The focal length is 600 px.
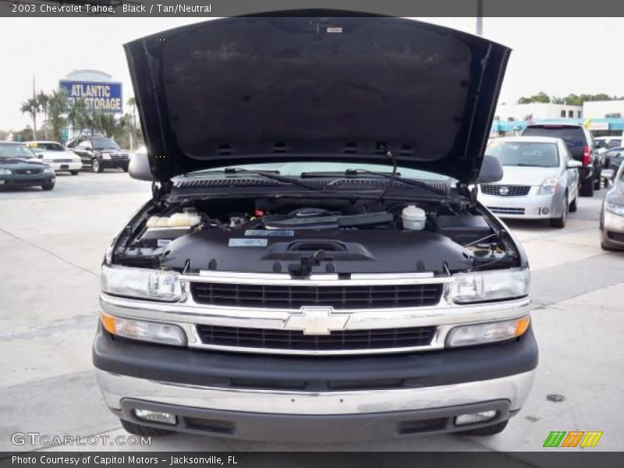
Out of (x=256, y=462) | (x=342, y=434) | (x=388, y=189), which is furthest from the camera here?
(x=388, y=189)

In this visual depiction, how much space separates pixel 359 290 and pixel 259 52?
1698 millimetres

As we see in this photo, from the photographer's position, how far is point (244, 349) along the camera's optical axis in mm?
2570

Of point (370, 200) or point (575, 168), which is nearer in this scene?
point (370, 200)

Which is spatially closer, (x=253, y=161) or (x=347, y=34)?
(x=347, y=34)

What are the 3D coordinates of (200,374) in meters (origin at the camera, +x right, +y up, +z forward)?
(-0.46, -0.58, 2.47)

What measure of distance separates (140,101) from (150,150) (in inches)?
13.0

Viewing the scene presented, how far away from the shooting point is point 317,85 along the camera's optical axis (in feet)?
12.4

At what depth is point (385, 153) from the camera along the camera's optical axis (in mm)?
4121

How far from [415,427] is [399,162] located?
207 centimetres

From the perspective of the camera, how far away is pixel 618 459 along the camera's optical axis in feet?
10.2

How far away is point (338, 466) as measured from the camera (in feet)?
9.80

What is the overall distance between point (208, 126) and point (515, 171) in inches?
311

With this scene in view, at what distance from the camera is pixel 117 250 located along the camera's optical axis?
9.53 ft

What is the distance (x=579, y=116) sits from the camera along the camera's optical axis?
76750mm

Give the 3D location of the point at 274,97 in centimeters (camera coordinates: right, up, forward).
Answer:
(-24, 88, 386)

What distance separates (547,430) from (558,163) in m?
8.59

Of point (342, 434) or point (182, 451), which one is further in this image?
point (182, 451)

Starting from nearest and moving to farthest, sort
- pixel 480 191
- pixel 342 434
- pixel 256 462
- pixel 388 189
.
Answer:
1. pixel 342 434
2. pixel 256 462
3. pixel 388 189
4. pixel 480 191

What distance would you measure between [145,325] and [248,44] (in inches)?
68.3

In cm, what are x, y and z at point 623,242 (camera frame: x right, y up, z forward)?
(422, -11, 812)

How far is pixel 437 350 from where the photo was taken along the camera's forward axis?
2.64 metres

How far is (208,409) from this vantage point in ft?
8.08
